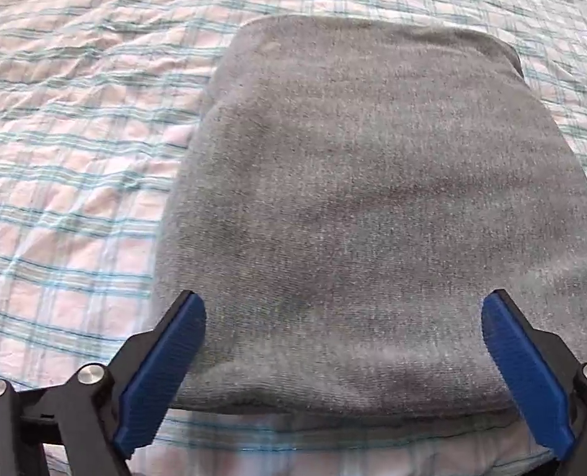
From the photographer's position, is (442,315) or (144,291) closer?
(442,315)

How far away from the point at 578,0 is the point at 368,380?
2.096ft

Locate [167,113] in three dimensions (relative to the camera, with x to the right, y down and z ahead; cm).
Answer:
(-9.6, -9.0, 26.3)

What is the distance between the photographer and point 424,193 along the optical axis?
178 mm

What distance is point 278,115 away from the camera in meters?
0.188

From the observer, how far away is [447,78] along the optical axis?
223 millimetres

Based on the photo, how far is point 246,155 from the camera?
17.5 cm

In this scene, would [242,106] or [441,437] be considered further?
[242,106]

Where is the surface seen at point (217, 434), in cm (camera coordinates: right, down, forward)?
(-3.6, 8.9, 15.5)

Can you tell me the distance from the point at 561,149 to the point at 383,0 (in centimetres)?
24.7

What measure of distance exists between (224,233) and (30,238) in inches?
5.52

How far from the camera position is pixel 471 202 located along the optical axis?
0.586 ft

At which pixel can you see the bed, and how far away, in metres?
(35, 158), 0.227 metres

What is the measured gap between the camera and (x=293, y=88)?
20.1 centimetres

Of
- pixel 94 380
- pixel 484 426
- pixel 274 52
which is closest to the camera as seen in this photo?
pixel 94 380

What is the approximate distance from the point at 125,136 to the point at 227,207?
14.3cm

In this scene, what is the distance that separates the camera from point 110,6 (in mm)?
304

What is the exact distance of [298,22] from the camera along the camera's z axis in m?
0.239
